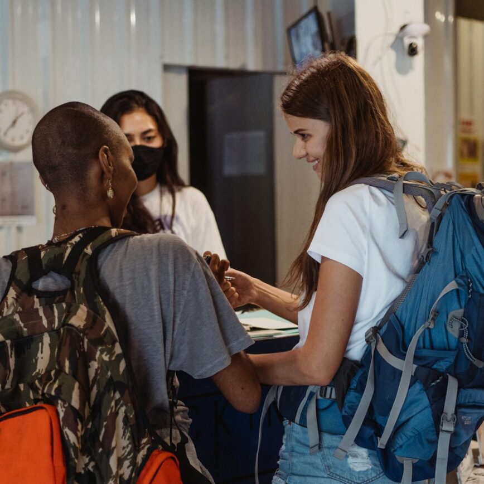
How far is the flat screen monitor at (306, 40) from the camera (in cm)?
383.0
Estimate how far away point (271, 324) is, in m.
2.19
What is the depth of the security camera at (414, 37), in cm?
384.0
